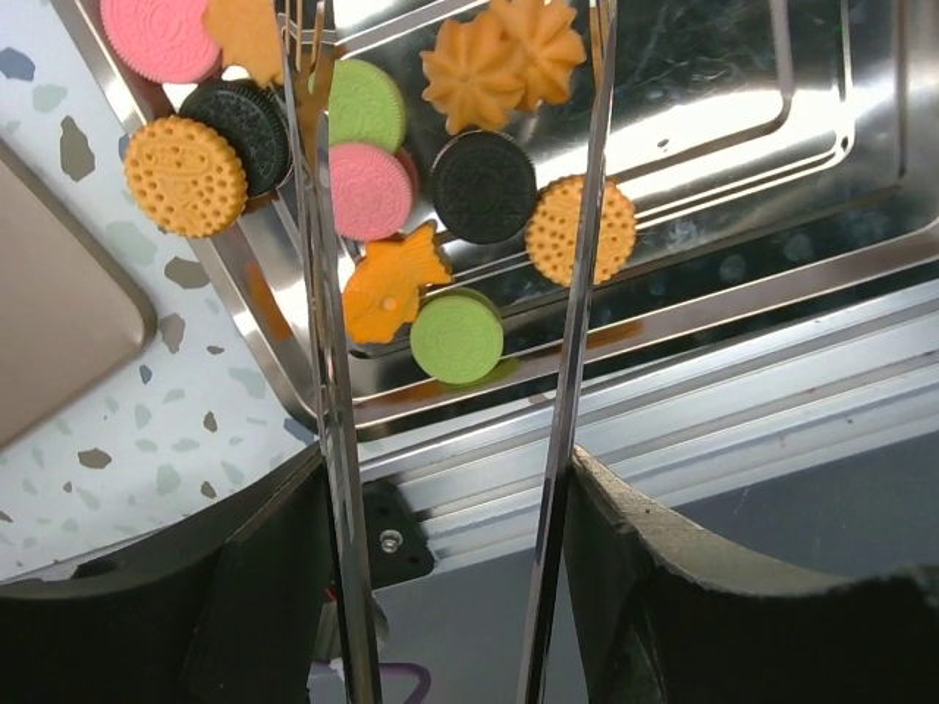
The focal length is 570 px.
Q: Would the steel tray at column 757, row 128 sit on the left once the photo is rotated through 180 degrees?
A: yes
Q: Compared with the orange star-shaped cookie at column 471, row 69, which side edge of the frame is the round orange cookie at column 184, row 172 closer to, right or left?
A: left
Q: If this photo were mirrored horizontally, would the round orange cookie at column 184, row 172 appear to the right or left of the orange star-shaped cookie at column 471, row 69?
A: right
